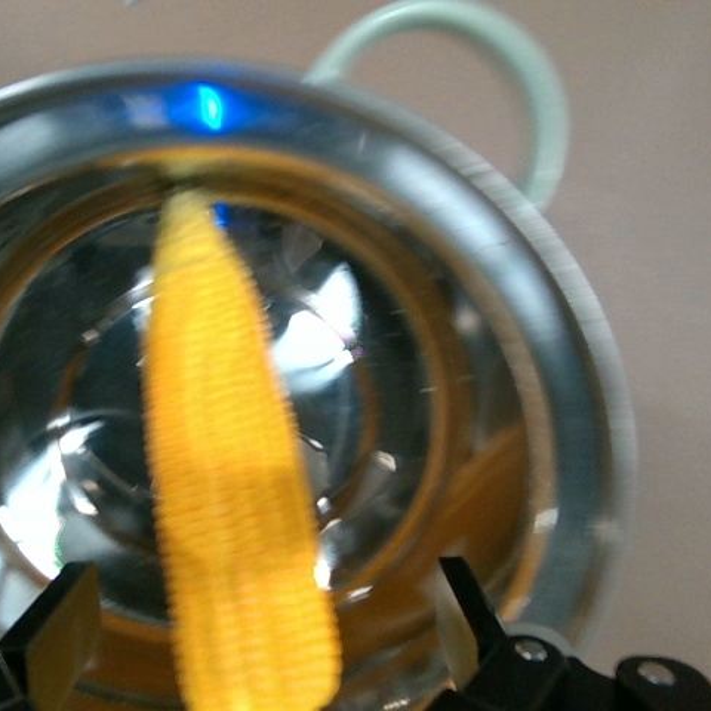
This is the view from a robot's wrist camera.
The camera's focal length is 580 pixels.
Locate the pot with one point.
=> (542, 339)
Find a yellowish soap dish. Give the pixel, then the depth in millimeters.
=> There isn't a yellowish soap dish in this view.
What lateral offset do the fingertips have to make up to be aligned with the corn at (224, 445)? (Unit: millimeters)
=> Approximately 17 mm to the left.
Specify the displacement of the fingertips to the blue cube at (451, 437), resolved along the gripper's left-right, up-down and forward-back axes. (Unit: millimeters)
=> This image doesn't seem to have a blue cube in it.
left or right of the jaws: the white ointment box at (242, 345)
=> I don't see a white ointment box.
